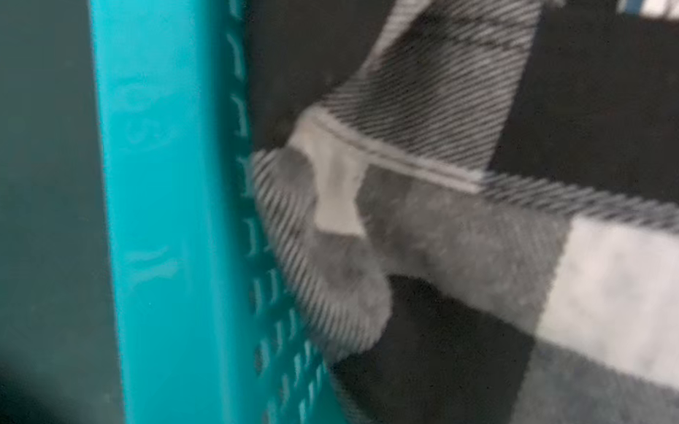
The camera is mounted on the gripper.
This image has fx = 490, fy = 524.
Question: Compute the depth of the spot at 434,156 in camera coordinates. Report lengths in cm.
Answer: 8.9cm

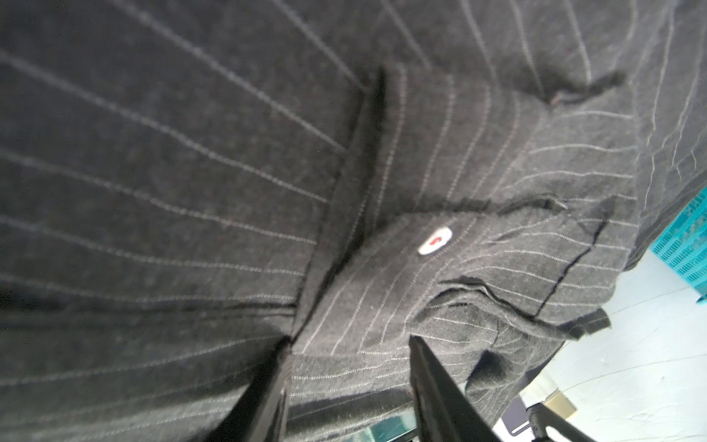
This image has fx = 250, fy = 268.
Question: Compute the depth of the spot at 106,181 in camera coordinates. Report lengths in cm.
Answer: 4.1cm

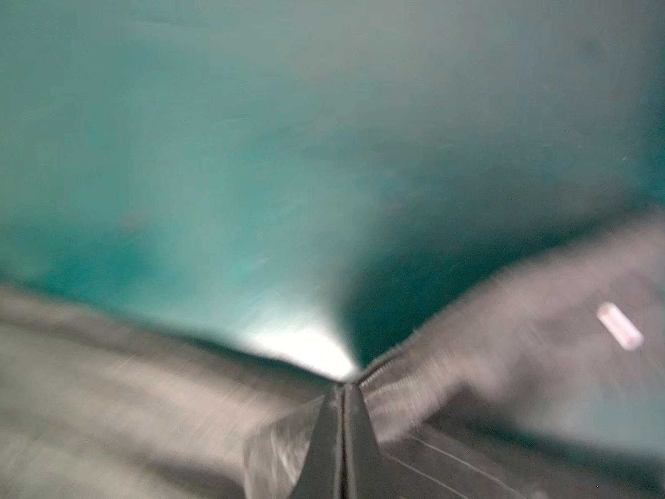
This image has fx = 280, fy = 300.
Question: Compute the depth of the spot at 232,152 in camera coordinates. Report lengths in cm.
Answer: 19.7cm

